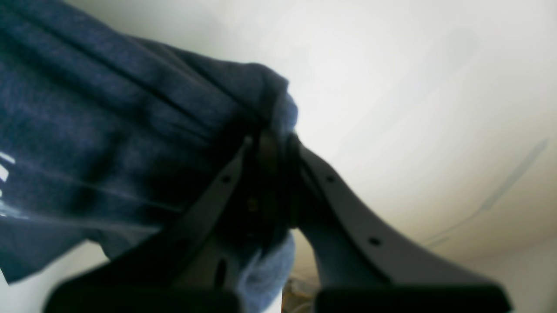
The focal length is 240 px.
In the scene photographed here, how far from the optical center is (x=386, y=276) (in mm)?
48

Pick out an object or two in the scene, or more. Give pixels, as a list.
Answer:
- T-shirt (108, 130)
